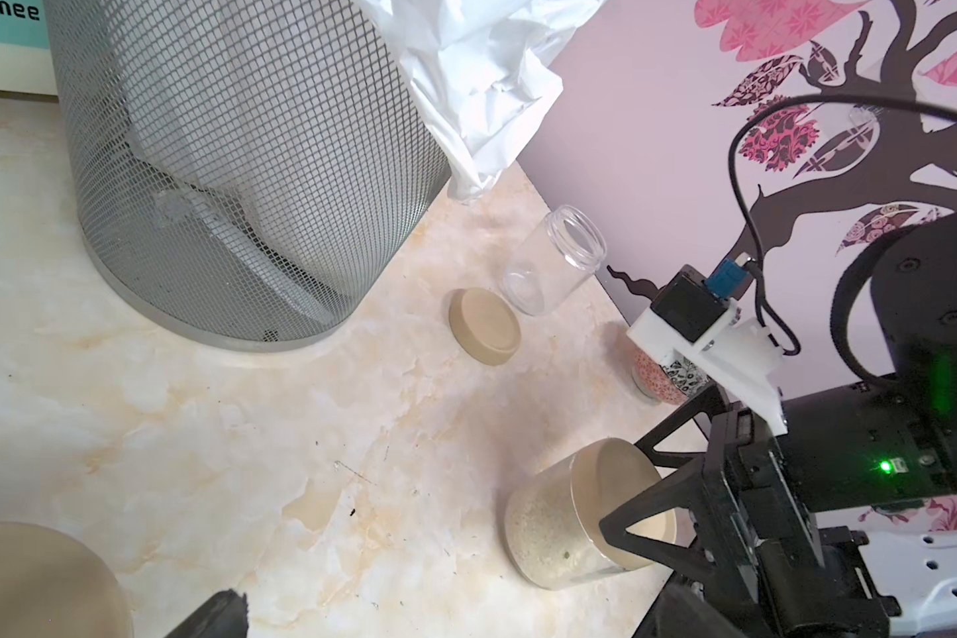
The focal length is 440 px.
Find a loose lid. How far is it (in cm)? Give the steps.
Position in the image: (484, 328)
Endpoints: (451, 293), (513, 354)
Size in the image = sqrt((513 - 451)^2 + (354 - 293)^2) = 87 px
Physical size ≈ 9.0 cm
Depth = focal length * physical size / size in the image = 440 * 9.0 / 87 = 45.5 cm
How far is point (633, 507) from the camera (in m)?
0.255
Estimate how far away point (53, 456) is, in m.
0.241
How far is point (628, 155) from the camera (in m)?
0.723
